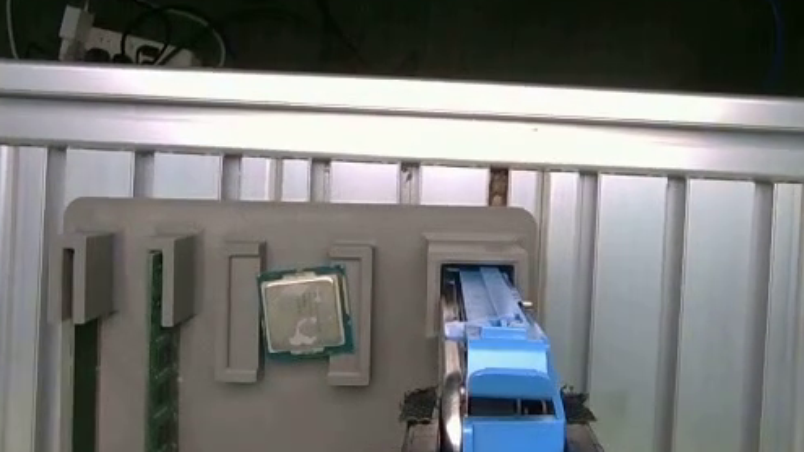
If the column index for the green memory stick at 163,371 were accidentally copied from the disk at 507,392, would it be too small or too large, with columns numbered left to right? -> too large
If the gripper always grabs whichever remaining object is closest to the camera, would it grab the processor chip at 304,312 later than the disk at 507,392? -> yes
Cropping away the half of the image without the green memory stick at 163,371, which half would be kept, right or left? -> left
